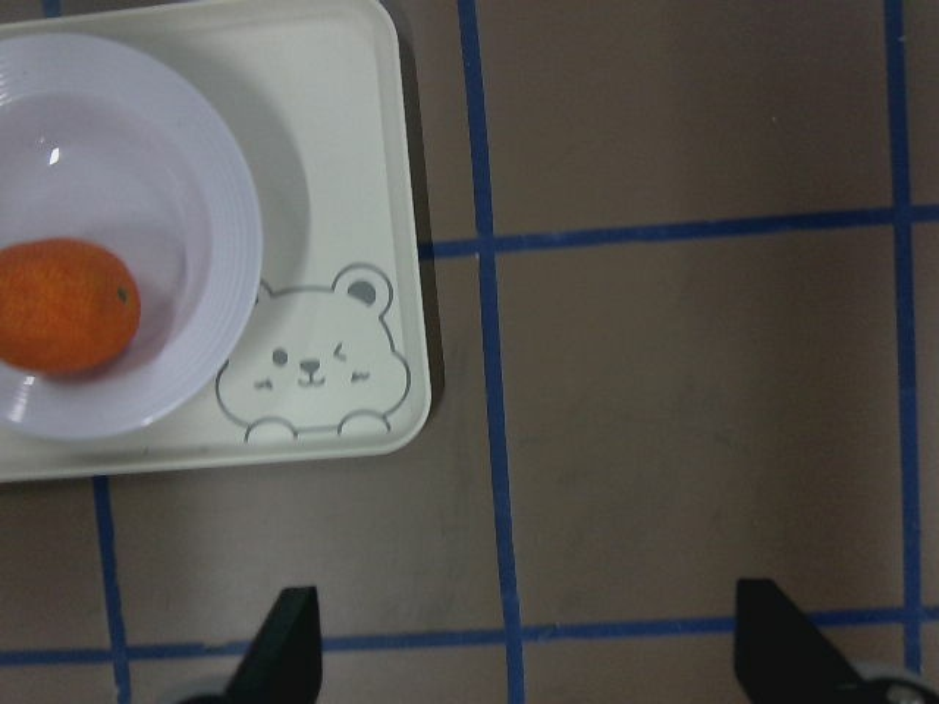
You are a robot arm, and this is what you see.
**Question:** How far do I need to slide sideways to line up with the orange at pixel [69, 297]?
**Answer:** 222 millimeters left

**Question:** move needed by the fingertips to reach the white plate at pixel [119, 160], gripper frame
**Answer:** 217 millimeters left, 147 millimeters up and 246 millimeters forward

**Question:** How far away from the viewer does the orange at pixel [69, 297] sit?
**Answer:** approx. 351 millimeters

